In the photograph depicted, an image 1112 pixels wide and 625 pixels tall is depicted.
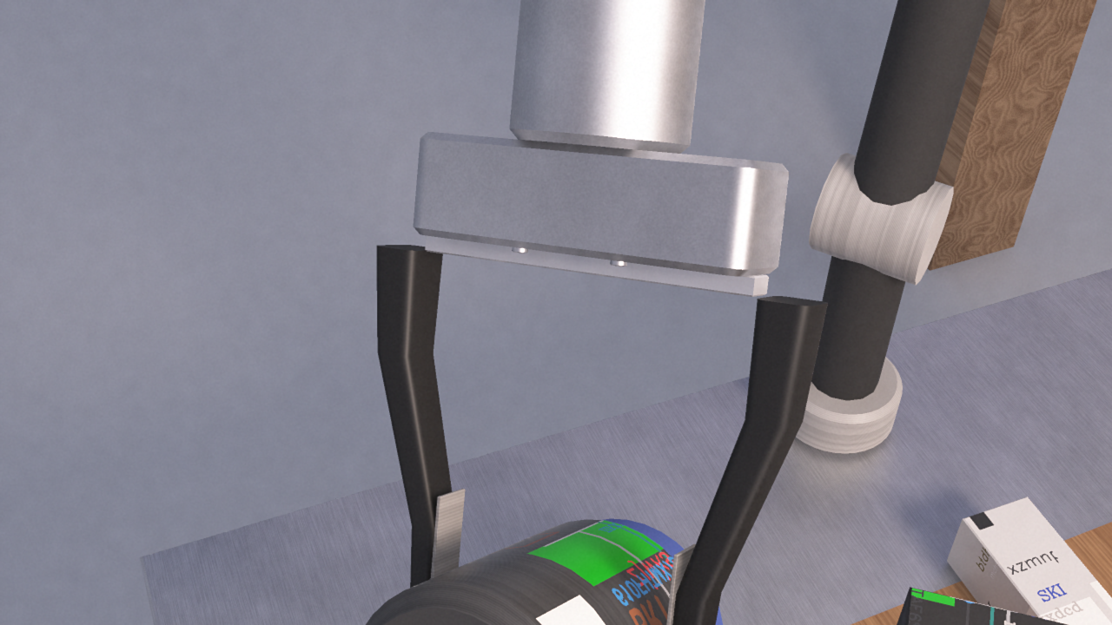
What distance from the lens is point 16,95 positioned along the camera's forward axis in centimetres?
235.7

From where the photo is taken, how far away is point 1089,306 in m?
0.900

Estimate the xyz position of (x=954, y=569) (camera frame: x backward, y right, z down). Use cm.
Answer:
(-73.5, 22.5, 14.5)

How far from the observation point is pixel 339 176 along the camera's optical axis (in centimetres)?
219.6

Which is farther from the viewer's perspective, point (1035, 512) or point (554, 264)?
point (1035, 512)

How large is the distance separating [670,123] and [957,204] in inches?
66.05

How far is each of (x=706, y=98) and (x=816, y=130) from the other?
8.29 inches

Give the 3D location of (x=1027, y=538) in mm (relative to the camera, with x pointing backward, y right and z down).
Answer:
(-704, 255, 123)

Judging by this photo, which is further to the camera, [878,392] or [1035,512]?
[878,392]

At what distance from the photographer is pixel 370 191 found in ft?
7.112

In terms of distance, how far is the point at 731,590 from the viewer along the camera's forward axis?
72.5 cm

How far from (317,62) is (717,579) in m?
2.197

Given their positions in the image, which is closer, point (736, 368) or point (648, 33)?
point (648, 33)

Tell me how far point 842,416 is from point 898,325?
122.4 cm

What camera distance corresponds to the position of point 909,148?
669 mm

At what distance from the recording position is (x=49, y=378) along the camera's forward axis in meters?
1.846

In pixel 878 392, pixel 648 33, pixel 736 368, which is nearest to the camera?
pixel 648 33

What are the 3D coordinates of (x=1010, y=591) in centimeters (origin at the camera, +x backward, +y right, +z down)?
(-68.7, 24.0, 14.8)

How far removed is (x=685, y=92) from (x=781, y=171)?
3.7cm

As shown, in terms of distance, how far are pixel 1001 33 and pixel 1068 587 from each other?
1.232 metres

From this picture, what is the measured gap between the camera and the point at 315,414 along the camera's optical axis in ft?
5.915

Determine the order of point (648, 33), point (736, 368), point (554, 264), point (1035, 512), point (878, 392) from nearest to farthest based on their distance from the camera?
point (648, 33) < point (554, 264) < point (1035, 512) < point (878, 392) < point (736, 368)

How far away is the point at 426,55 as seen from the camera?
247.3 centimetres
